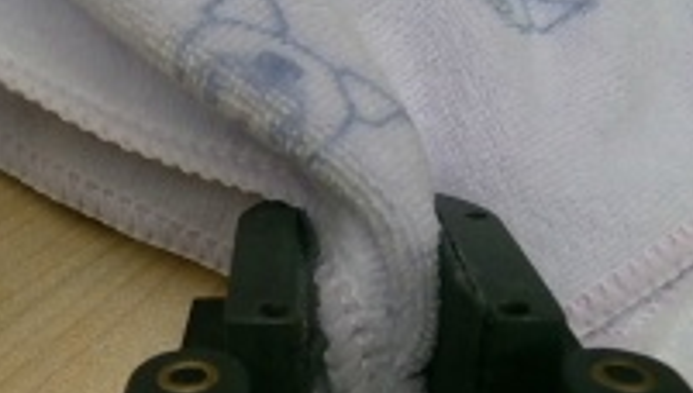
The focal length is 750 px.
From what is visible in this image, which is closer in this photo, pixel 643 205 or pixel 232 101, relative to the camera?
pixel 232 101

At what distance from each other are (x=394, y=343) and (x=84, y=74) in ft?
0.158

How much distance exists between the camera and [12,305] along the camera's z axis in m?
0.109

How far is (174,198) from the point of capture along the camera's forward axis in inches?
3.78

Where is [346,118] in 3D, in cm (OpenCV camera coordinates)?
(0.0, -0.8, 8.3)

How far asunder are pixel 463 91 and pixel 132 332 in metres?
0.060

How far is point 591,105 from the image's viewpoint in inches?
4.19

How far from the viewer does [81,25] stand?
0.292 ft

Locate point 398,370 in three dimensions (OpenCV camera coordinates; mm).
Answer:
(6, 20, 84)

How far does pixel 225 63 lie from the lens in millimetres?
82

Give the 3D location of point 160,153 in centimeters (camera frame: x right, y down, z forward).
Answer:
(-2.2, -0.5, 8.7)

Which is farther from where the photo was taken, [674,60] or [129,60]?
[674,60]

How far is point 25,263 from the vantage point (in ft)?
0.368

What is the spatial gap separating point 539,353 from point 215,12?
0.167 feet

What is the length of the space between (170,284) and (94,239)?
15 mm

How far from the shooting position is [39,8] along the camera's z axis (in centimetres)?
9.0

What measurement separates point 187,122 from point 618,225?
56mm

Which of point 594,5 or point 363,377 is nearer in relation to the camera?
point 363,377

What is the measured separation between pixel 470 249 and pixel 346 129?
0.061 feet

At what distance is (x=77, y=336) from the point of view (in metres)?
0.109

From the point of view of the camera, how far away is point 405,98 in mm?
93
